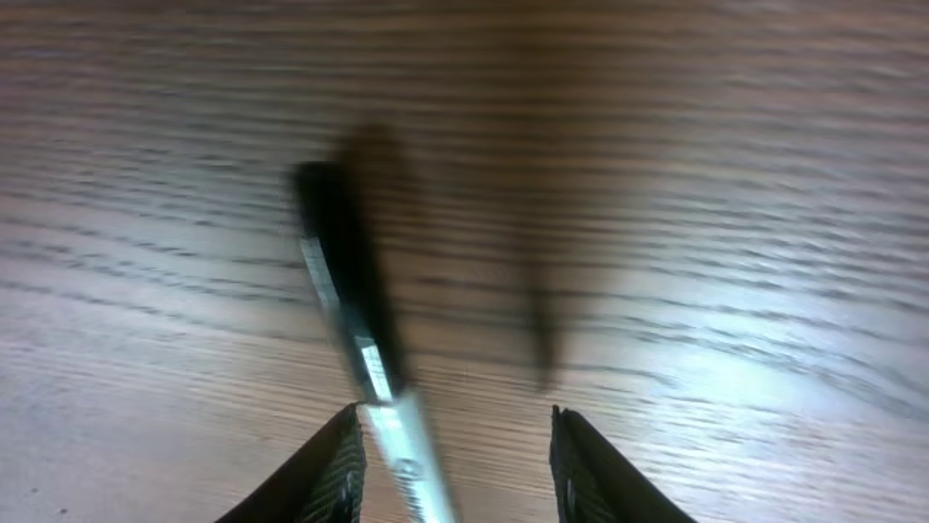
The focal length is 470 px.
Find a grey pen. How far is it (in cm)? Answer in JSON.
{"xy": [337, 246], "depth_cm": 9.4}
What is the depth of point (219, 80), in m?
0.088
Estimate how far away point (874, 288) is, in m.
0.082
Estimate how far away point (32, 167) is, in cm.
10.6
